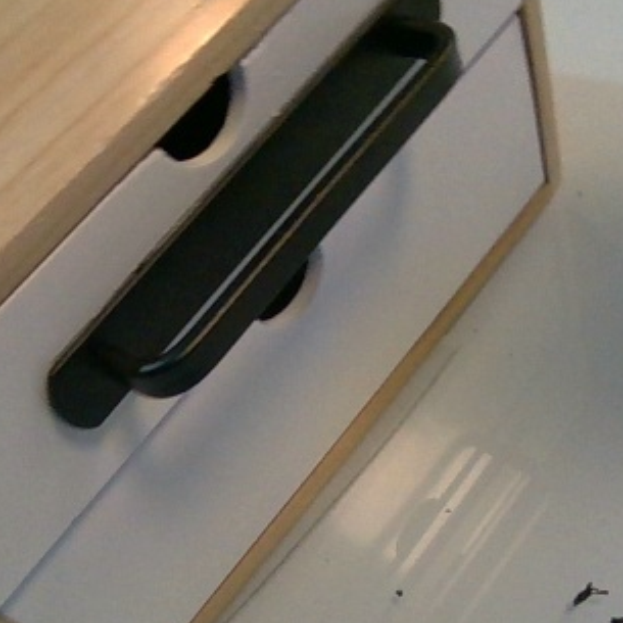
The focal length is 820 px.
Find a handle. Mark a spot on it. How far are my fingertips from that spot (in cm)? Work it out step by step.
Where the fingertips would meet: pixel (289, 569), depth ≈ 10.2 cm
Handle: pixel (184, 309), depth ≈ 24.1 cm
Forward = object depth − fingertip depth = 24.1 − 10.2 = 13.9 cm
Right of the fingertips ≈ -1.9 cm
Down from the fingertips ≈ -4.7 cm
Straight-line distance = √(forward² + right² + down²) = √(13.9² + (-1.9)² + (-4.7)²) = 14.8 cm
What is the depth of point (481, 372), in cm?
39.2
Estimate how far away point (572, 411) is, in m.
0.362
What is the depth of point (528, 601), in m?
0.322
